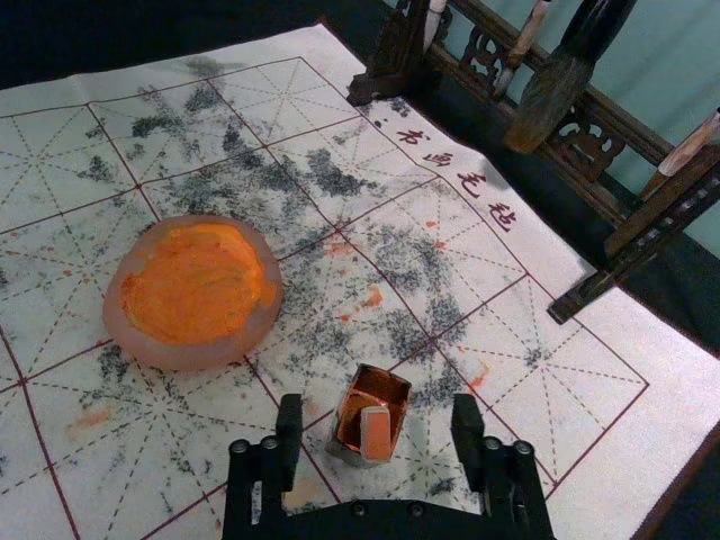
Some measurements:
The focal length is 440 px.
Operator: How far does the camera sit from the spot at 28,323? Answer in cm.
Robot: Approximately 23.5 centimeters.
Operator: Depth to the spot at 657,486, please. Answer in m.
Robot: 0.238 meters from the camera.
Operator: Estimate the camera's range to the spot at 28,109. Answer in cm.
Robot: Looks like 32.2 centimeters.
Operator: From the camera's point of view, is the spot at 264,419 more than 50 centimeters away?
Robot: no
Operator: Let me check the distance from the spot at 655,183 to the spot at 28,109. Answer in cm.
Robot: About 42.2 centimeters, straight-line.
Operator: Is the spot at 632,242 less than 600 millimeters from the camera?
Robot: yes
